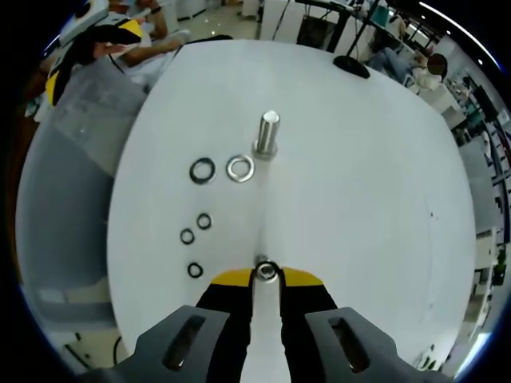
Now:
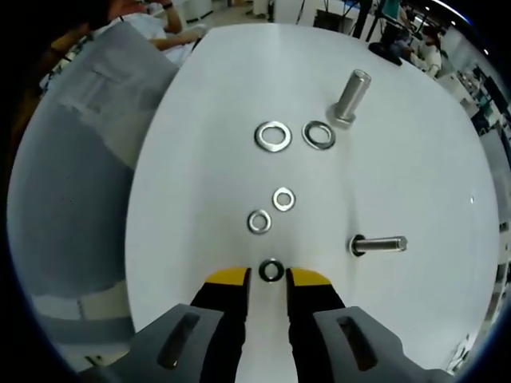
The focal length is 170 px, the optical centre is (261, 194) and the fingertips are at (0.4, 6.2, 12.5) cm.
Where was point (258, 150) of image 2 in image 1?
[191, 182]
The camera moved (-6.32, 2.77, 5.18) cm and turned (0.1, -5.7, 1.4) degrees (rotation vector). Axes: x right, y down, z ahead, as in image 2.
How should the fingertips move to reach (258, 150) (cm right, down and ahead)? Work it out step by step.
Match in image 1: (191, 182)
Lens distortion: too large to triangulate
Depth by eye ≈ 14.9 cm
Right of the camera = (x - centre x) × depth / focal length = (258 - 261) × 14.9 / 170 = -0.3 cm
Down from the camera = (y - centre y) × depth / focal length = (150 - 194) × 14.9 / 170 = -3.9 cm
Offset = (right, down, depth) - fingertips = (-0.3, -3.9, 14.9) - (0.4, 6.2, 12.5) = (-0.7, -10.1, 2.4) cm
Between the fingers? no
